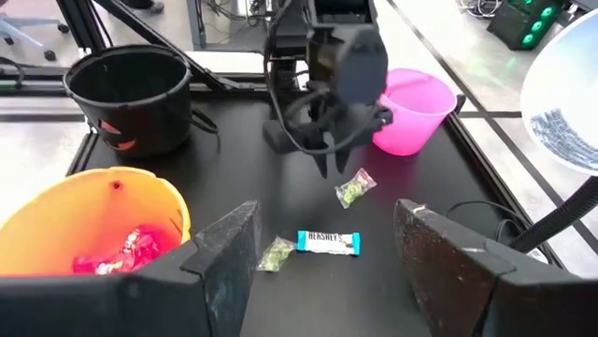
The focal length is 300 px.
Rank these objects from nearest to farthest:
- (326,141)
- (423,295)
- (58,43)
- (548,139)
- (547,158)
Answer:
(423,295) → (548,139) → (326,141) → (547,158) → (58,43)

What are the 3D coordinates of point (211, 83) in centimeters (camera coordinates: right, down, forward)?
(-17.9, -17.2, 63.4)

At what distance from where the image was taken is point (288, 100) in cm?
66.2

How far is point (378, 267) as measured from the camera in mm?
436

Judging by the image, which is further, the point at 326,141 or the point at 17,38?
the point at 17,38

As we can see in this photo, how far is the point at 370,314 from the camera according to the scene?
0.39 meters

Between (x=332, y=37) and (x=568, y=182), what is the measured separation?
85.26 inches

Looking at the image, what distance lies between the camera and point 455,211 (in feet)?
1.70

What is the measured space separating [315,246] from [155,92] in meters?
0.41

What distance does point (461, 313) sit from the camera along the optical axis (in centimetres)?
7.0

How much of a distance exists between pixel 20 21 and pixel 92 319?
10.074 ft

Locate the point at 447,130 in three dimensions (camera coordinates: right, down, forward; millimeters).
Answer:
(330, -79, 666)

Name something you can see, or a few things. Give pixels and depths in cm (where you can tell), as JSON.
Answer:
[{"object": "clear wrapper", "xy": [355, 187]}, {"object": "blue-and-white bar", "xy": [330, 242], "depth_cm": 44.8}, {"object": "pink cup", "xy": [411, 108]}]

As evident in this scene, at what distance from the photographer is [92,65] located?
0.49 metres

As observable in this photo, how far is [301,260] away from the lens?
43.1cm

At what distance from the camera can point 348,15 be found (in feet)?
1.10

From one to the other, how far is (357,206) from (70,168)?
477mm

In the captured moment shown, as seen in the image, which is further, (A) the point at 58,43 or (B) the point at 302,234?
(A) the point at 58,43
